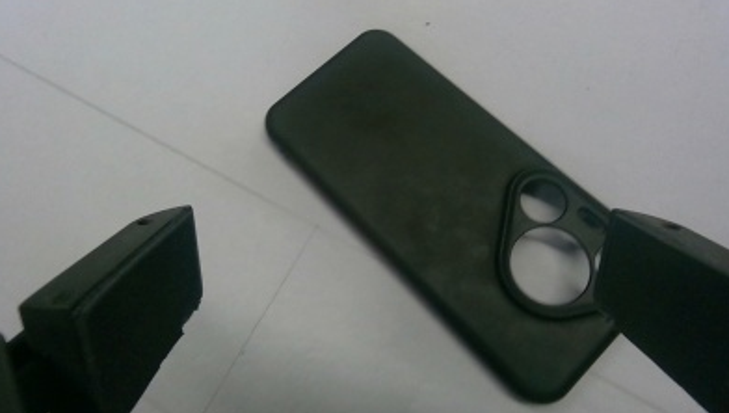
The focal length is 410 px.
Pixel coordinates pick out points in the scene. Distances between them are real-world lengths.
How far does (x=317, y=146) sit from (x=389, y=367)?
9.6 cm

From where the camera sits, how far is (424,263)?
15.8 centimetres

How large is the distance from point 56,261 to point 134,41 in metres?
0.120

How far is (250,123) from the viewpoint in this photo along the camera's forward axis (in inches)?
7.60

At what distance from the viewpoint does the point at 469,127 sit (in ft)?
0.570

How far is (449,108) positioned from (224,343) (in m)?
0.137

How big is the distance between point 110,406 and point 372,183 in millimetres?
123

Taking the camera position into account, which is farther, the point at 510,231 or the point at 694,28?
the point at 694,28

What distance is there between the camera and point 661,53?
0.188 metres

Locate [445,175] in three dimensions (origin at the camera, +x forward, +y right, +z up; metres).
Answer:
(0.168, 0.033, 0.013)

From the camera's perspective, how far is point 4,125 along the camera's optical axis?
20.3 cm

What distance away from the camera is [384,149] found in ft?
0.570

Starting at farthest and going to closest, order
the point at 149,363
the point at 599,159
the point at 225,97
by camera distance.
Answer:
the point at 225,97, the point at 599,159, the point at 149,363

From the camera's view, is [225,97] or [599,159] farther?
[225,97]

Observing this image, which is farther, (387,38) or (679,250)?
(387,38)

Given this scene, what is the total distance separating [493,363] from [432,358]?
2.2 cm

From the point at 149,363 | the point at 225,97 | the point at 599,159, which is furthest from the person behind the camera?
the point at 225,97

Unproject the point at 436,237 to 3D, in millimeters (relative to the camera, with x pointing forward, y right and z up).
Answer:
(161, 28, -12)

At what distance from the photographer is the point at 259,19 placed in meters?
0.212

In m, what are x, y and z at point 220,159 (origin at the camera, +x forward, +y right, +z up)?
(0.188, -0.068, 0.022)

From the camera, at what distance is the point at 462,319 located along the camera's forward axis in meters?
0.151

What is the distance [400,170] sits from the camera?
0.560ft

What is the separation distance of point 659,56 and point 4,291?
1.037 ft
